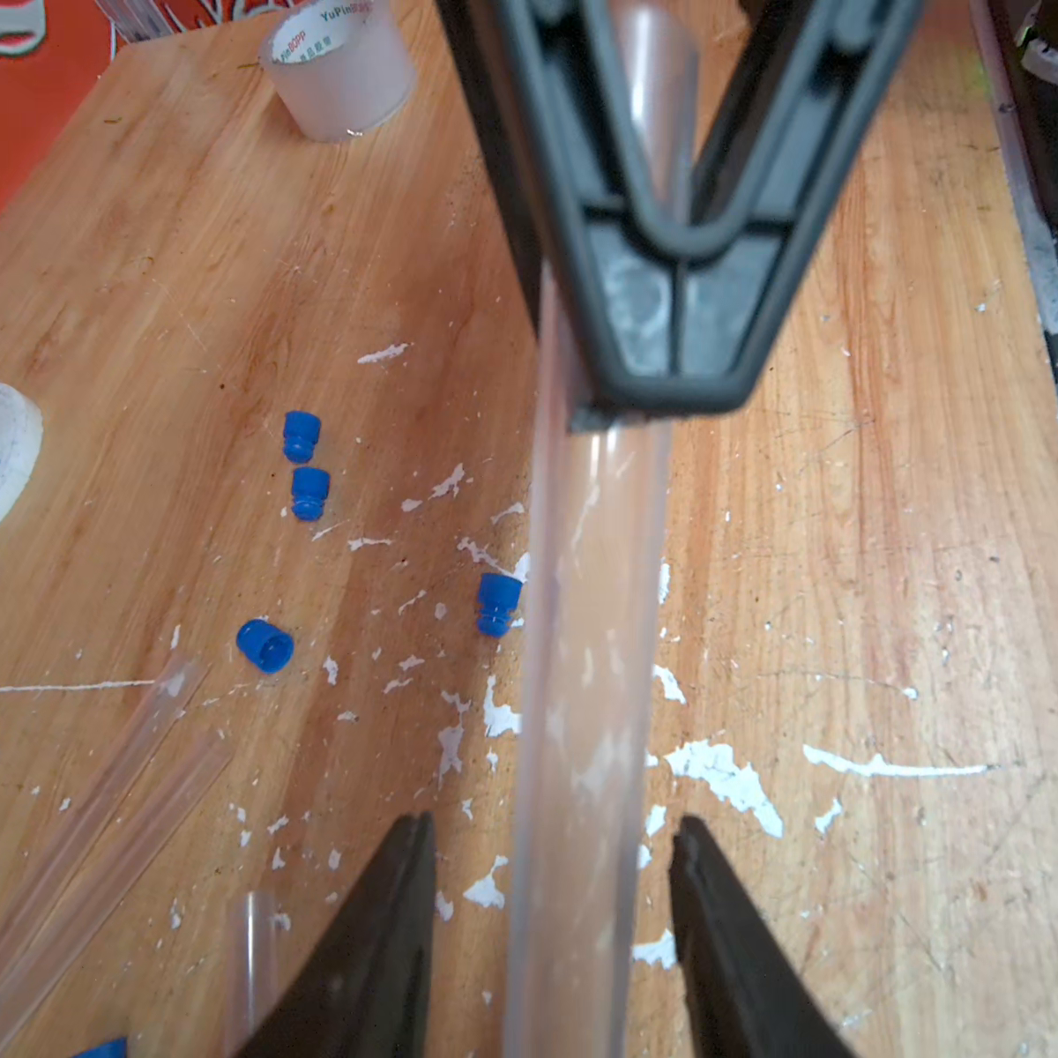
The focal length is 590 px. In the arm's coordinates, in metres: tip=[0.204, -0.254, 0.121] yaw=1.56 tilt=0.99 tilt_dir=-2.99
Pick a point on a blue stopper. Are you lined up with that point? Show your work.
Blue stopper: pixel (300, 424)
Where the gripper would land if it went straight down: (643, 852)
Gap right in the picture ≈ -0.151 m
Gap up in the picture ≈ 0.173 m
Picture right, in the arm's axes = (cos(yaw), sin(yaw)) = (cos(1.56), sin(1.56)) = (0.011, 1.000)
Picture up, in the arm's axes = (-sin(yaw), cos(yaw)) = (-1.000, 0.011)
Move = gap right · picture right + gap up · picture up = -0.151 · (0.011, 1.000) + 0.173 · (-1.000, 0.011) = (-0.175, -0.149) m
Goal = tip + move = (0.204, -0.254) + (-0.175, -0.149) = (0.029, -0.403) m
Length of the move = √((-0.175)² + (-0.149)²) = 0.230 m
Lined up (within 0.02 m)? 0.230 ≥ 0.02, so no
